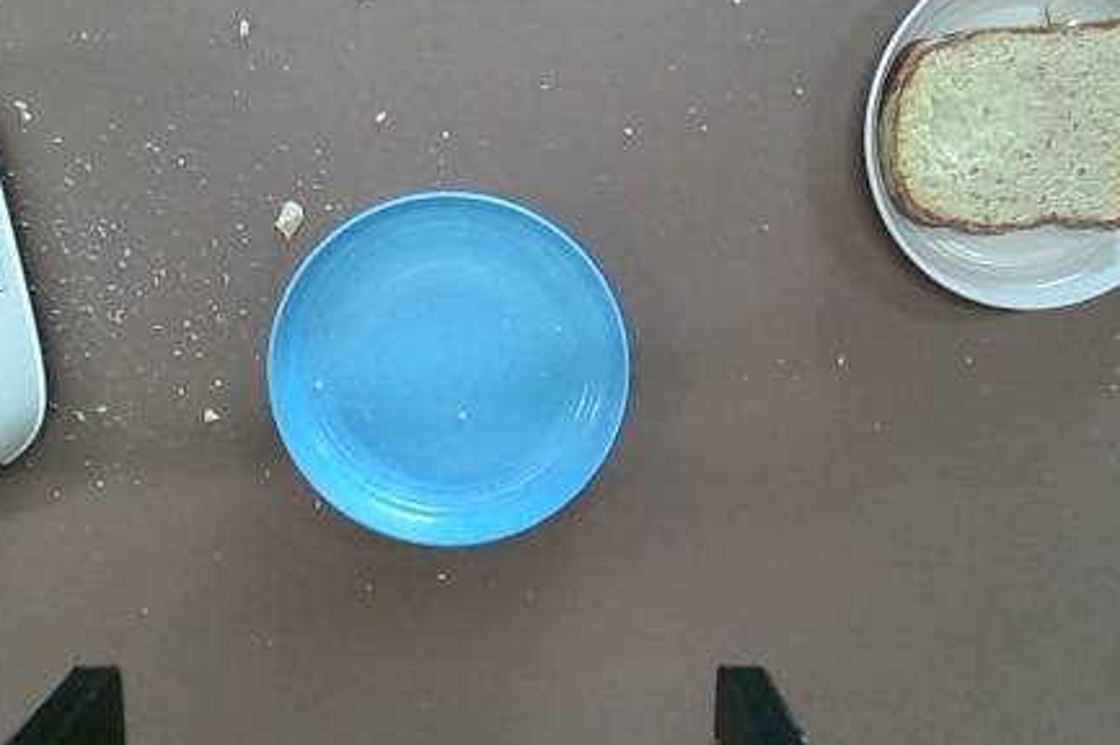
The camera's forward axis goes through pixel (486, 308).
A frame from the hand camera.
In cm, what is the displacement from the camera's optical center to the slice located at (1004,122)? Use the axes x right, y down, z forward.
=> [28.1, -10.1, 54.1]
